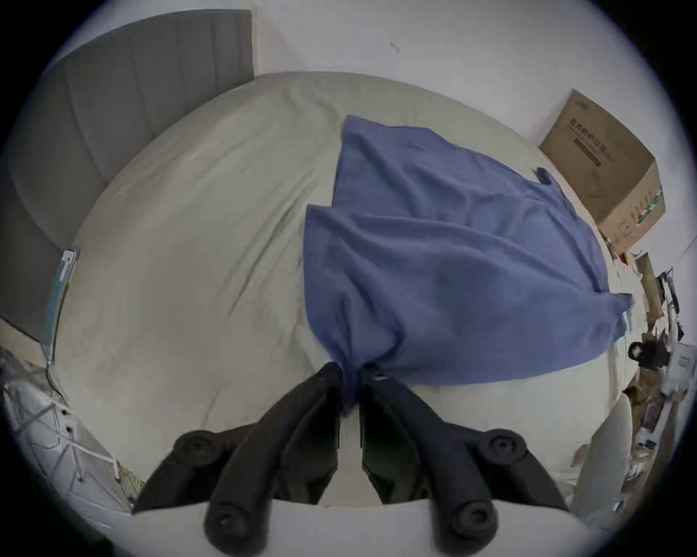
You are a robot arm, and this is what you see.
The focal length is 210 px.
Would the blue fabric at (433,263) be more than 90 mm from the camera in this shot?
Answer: Yes
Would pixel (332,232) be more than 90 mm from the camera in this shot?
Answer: Yes
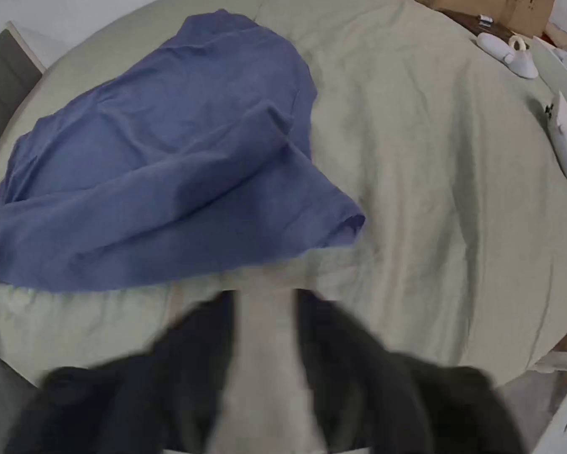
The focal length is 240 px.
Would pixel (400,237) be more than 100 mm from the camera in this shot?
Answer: Yes
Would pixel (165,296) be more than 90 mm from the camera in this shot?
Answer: Yes
